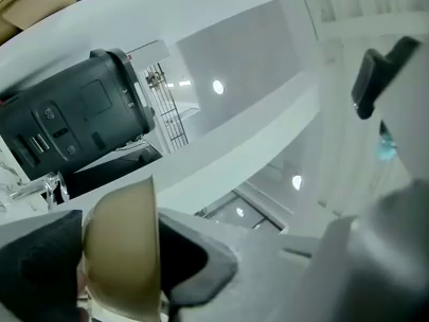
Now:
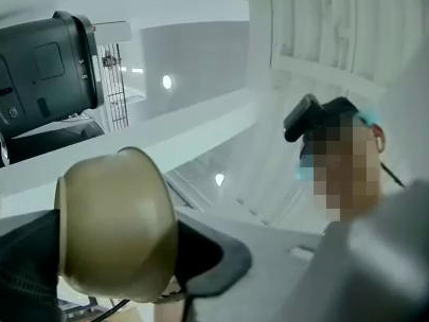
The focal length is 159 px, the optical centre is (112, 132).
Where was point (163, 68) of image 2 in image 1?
[211, 73]
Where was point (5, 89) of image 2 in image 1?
[61, 130]
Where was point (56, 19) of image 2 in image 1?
[93, 58]
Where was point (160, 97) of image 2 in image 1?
[215, 105]
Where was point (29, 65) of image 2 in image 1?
[78, 105]
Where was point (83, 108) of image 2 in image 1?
[136, 134]
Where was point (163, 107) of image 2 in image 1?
[221, 115]
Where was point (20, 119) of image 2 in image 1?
[78, 154]
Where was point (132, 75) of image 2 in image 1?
[181, 89]
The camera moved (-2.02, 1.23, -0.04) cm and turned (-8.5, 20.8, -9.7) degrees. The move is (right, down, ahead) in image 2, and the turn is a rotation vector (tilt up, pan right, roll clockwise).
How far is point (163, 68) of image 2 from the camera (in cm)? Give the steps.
Match in image 1: (211, 73)
Lens distortion: too large to triangulate
Estimated depth ≈ 510.9 cm
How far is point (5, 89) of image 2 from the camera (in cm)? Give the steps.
Match in image 1: (61, 130)
Lens distortion: too large to triangulate
Estimated depth ≈ 66.6 cm
